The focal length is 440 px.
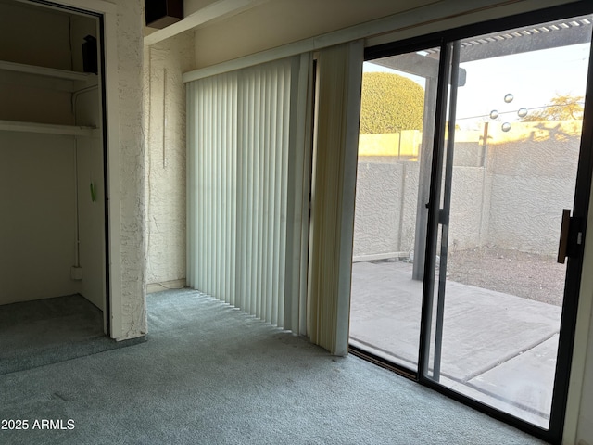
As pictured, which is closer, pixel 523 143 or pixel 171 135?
pixel 523 143

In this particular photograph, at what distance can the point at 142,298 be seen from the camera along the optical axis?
123 inches

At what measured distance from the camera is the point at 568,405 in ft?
6.63

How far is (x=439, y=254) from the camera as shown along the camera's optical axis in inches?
99.8

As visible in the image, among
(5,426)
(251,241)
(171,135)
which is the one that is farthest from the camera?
(171,135)

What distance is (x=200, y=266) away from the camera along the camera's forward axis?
4309 mm

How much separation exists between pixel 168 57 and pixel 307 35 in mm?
1714

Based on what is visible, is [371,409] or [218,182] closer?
[371,409]

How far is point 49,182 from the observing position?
3.77 metres

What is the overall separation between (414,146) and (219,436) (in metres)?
2.10

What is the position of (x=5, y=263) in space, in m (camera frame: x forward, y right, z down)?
(3.62, -2.40, 0.34)

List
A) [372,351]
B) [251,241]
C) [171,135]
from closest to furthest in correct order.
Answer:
[372,351], [251,241], [171,135]

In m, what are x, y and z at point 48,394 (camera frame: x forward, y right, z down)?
(2.38, -1.34, 0.93)

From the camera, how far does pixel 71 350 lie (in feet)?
9.37

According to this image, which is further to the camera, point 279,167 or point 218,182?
point 218,182

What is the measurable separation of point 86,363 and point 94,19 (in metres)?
2.57

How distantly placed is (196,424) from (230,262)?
1855 mm

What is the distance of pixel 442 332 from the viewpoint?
8.55 feet

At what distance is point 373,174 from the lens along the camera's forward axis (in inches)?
134

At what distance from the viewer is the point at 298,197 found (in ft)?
10.4

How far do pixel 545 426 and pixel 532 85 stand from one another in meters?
1.66

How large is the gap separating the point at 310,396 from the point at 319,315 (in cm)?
71

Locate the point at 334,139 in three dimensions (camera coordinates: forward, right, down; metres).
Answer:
(2.88, 0.25, -0.54)
